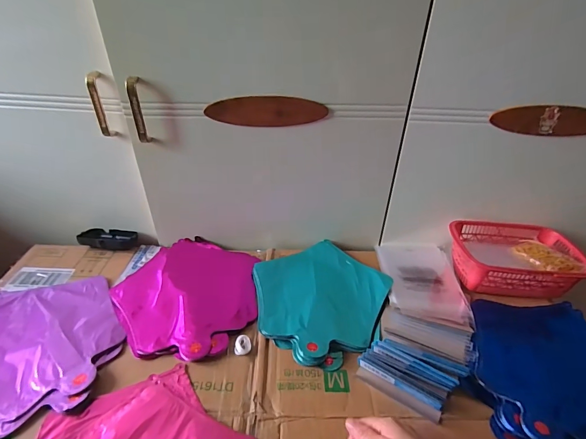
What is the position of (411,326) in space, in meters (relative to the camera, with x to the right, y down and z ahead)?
(0.183, 0.166, 0.538)

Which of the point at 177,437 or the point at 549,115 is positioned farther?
the point at 549,115

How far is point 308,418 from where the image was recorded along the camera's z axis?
441 mm

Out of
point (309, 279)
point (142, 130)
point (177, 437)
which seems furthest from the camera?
point (309, 279)

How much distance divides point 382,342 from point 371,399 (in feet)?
0.256

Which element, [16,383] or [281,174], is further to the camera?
[281,174]

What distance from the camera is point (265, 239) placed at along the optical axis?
740mm

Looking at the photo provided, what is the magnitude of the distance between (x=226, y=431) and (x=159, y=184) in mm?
440

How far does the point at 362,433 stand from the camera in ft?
1.216

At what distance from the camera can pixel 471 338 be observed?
1.716ft

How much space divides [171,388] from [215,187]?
14.76 inches

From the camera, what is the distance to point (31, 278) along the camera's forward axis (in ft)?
2.075

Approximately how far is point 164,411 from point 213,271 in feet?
0.815

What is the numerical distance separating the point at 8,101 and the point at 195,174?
1.742ft

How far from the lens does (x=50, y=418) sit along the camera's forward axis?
1.404 ft

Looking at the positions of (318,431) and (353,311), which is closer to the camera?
(318,431)

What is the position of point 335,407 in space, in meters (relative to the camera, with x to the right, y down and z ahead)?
(0.055, 0.244, 0.453)

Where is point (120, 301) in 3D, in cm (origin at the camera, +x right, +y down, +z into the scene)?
(-28.8, 13.7, 58.2)

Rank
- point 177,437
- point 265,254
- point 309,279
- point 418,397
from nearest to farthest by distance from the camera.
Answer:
point 177,437, point 418,397, point 309,279, point 265,254

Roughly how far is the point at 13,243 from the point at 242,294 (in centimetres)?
66.2

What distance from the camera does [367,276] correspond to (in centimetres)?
63.6

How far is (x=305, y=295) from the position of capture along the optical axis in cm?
59.6

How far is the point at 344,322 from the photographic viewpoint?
1.818ft
